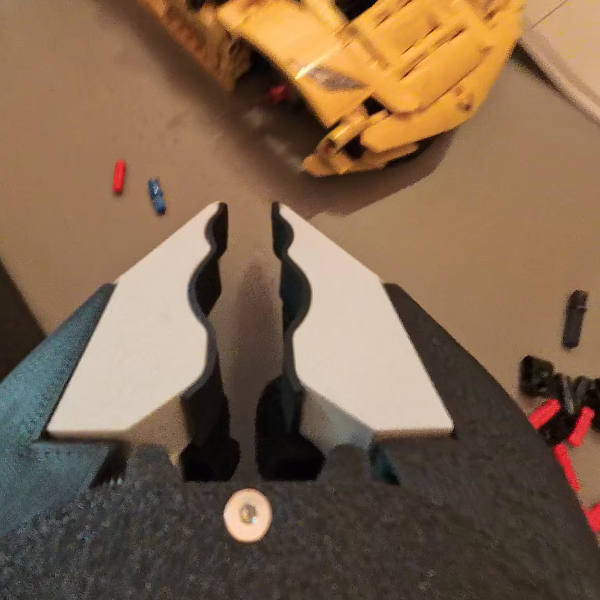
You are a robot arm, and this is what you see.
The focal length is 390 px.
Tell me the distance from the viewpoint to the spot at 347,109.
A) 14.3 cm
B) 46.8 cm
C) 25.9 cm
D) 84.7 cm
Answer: A
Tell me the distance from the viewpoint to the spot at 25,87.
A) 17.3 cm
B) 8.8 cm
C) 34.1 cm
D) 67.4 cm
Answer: A
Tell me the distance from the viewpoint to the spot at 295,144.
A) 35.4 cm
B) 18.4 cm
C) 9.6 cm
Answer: B
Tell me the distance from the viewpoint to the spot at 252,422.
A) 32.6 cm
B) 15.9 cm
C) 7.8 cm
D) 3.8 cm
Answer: B
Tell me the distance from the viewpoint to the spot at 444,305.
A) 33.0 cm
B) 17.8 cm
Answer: B
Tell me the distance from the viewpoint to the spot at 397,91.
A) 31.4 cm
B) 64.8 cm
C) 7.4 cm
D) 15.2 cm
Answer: D
